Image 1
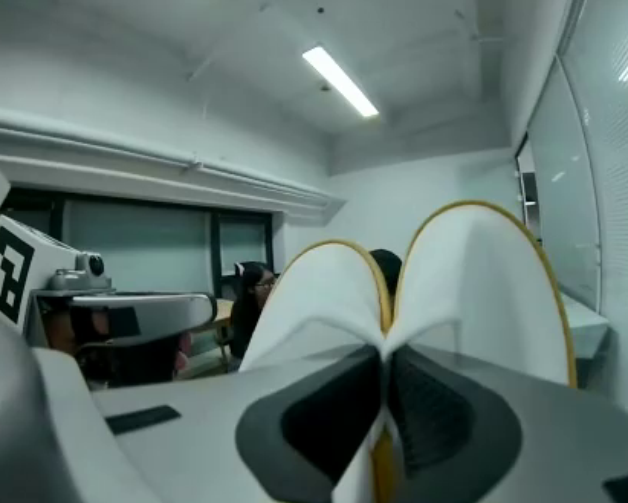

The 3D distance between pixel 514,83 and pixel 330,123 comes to 272 cm.
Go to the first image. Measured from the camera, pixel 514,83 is 140 cm away.
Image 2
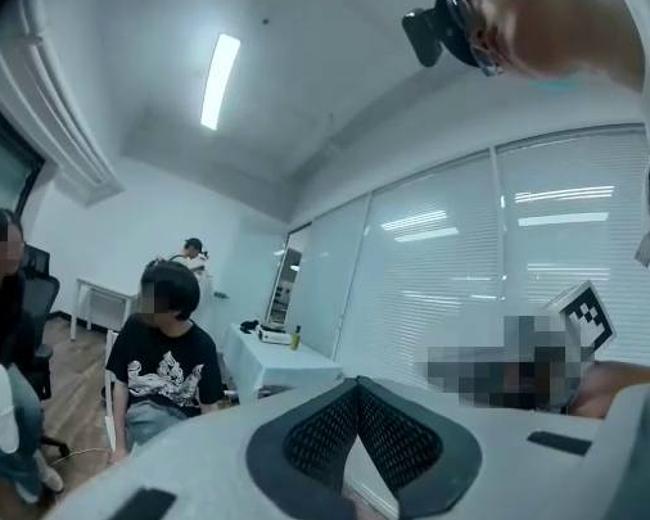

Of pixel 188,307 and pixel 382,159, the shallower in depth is pixel 188,307.
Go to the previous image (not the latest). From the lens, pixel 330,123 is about 347 cm away.
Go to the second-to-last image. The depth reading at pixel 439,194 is 273 cm.
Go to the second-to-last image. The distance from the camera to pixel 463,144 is 247 cm.
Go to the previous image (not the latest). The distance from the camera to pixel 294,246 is 353 cm.
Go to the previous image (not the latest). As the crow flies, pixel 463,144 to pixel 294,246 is 286 cm.
